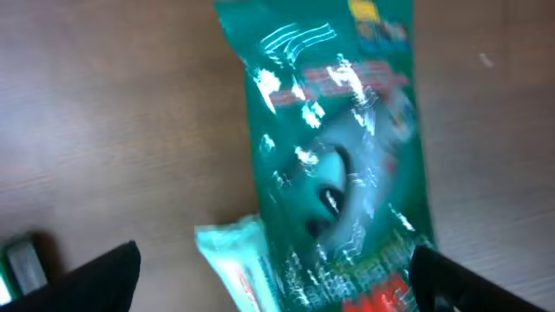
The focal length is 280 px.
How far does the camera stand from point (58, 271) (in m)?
0.196

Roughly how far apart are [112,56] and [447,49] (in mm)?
247

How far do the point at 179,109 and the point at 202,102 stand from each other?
0.016 m

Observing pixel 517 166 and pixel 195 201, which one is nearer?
pixel 195 201

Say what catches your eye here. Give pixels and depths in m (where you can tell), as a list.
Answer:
- green bag [337, 130]
- teal packet [234, 259]: 0.181 m

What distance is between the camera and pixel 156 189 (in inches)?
7.85

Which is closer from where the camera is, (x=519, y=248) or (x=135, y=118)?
(x=135, y=118)

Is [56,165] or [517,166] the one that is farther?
[517,166]

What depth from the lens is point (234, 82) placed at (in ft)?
0.654

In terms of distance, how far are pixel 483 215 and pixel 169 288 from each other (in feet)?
0.858

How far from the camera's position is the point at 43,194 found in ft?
0.622

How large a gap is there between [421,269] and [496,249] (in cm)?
21.7

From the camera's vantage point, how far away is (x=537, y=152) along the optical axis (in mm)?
238

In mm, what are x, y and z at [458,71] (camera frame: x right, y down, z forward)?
(145, -66, 221)

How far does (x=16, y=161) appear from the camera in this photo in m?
0.186

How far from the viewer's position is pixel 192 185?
0.663ft

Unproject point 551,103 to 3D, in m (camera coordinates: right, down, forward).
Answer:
(0.234, -0.043, 0.236)

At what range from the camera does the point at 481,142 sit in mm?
230
